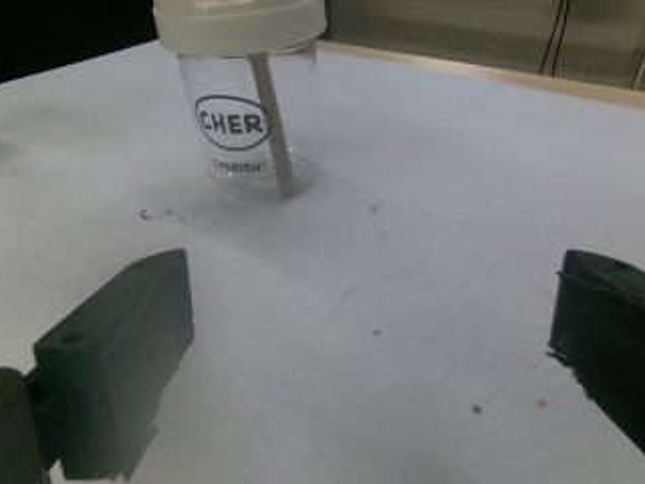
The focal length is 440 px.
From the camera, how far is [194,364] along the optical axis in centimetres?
16.9

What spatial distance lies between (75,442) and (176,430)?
0.091 meters

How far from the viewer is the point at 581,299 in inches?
3.29

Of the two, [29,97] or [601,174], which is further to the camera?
[29,97]

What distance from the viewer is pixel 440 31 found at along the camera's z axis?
141.0cm

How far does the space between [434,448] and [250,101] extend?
0.167 meters

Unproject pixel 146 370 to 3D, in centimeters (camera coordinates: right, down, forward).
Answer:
(-3.0, 2.2, 7.6)

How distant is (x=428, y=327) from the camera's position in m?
0.174

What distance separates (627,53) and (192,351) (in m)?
1.468

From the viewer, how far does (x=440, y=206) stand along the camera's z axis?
23.9 cm

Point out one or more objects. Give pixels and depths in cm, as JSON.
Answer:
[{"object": "cup", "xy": [248, 126], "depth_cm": 21.9}]

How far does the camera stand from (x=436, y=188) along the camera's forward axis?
0.253 metres

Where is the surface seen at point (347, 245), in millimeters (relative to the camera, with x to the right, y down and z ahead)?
(13, 1, 219)

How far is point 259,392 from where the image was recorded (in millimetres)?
158

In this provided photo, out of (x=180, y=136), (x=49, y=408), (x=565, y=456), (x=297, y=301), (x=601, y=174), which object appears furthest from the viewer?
(x=180, y=136)

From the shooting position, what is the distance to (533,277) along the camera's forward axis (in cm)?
19.1

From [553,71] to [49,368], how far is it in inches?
60.39

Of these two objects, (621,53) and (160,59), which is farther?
(621,53)
